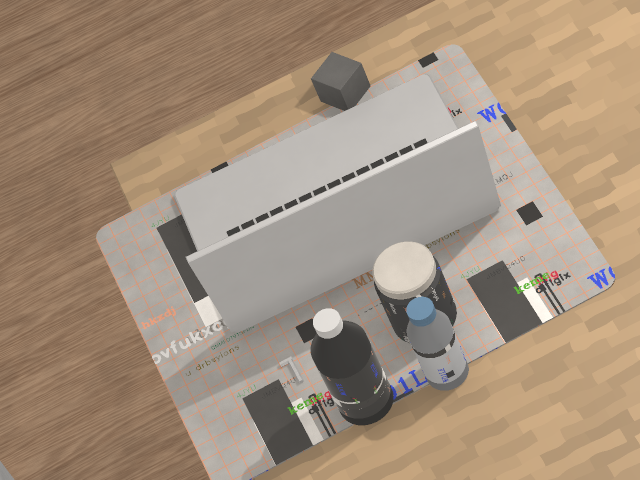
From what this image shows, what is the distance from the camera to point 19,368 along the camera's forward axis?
3.950 metres

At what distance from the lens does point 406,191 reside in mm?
2533

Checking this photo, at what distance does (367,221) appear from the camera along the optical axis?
255.8 cm

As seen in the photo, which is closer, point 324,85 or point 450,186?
point 450,186

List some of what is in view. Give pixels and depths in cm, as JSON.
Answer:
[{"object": "bottle", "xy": [350, 369], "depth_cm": 246.0}, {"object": "laptop", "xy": [340, 215], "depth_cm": 251.9}]

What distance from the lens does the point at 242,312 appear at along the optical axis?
2.628 metres

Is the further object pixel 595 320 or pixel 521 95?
pixel 521 95

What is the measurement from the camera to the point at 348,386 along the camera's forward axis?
248.3cm

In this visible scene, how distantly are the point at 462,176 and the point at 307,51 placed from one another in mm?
1671

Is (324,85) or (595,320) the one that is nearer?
(595,320)

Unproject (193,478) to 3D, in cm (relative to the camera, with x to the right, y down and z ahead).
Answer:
(-20.5, 38.6, 371.9)

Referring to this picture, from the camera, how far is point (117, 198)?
4114 millimetres

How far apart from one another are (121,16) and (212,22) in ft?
0.635

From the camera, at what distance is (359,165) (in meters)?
2.750

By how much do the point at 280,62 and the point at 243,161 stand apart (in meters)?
1.412

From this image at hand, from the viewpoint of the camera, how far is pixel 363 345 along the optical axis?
246.2cm

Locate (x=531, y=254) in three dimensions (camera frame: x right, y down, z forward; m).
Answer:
(0.241, 0.017, 2.620)

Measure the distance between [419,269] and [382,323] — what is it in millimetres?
128
